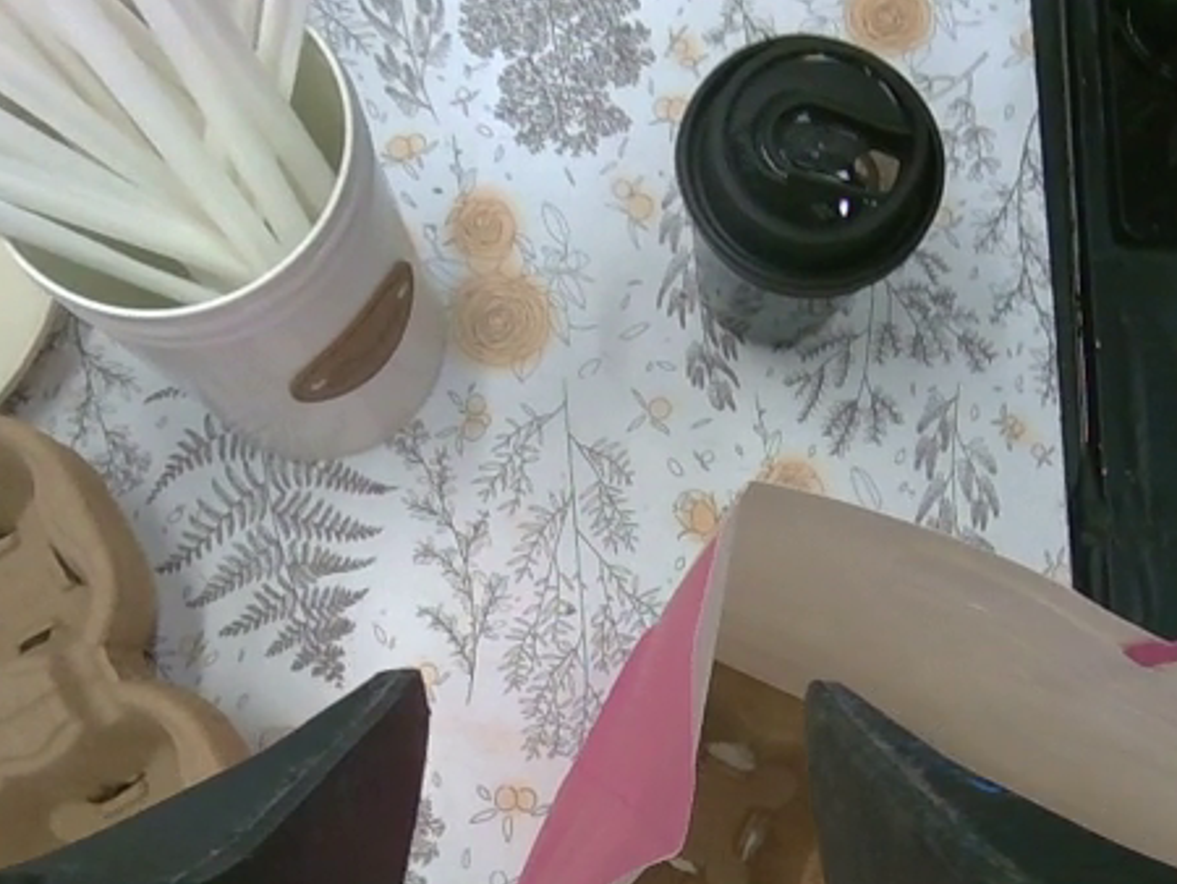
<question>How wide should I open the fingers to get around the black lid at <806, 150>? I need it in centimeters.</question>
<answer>8.5</answer>
